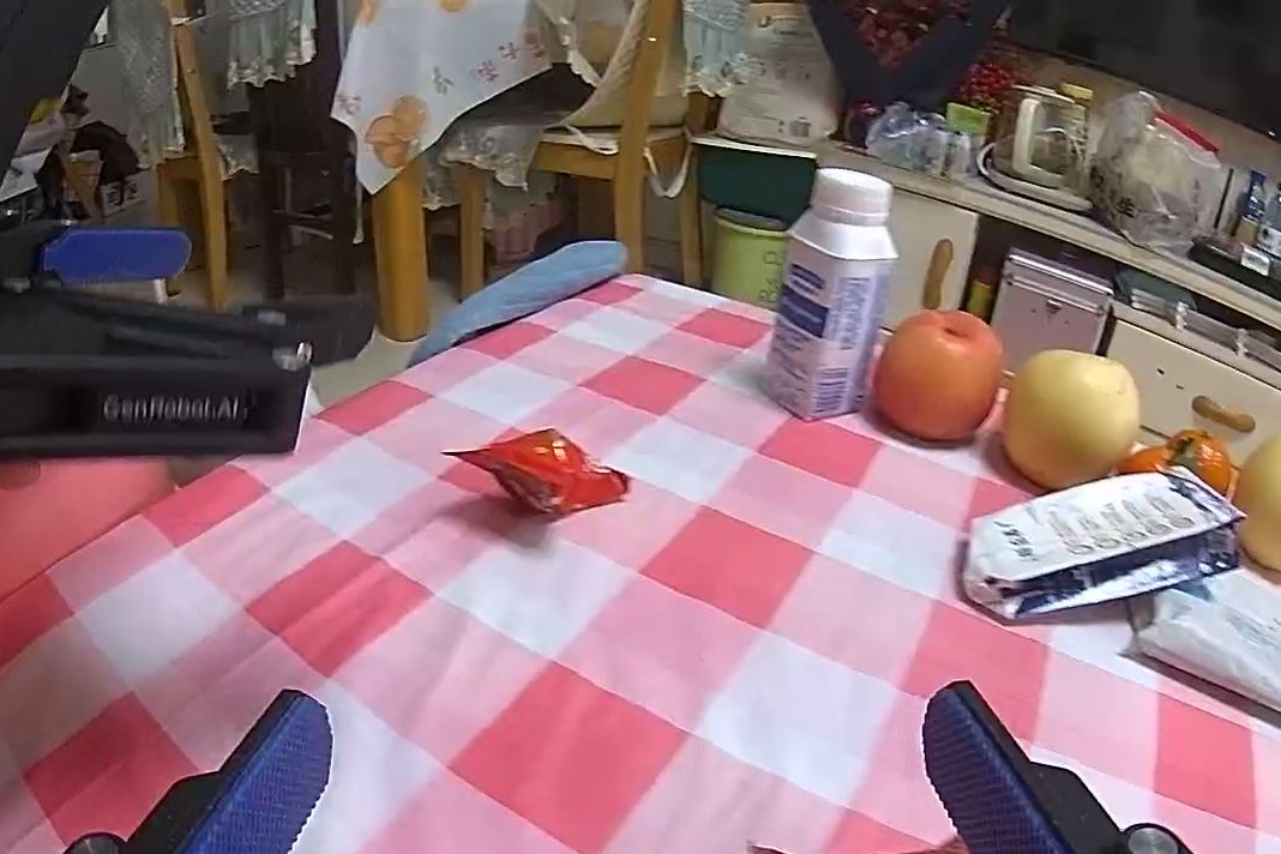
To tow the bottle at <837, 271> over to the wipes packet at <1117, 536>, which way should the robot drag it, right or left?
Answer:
Right
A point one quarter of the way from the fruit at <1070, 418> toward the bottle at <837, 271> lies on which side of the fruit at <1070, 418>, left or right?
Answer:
Left
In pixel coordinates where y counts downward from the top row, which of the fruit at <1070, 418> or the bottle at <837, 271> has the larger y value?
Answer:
The fruit
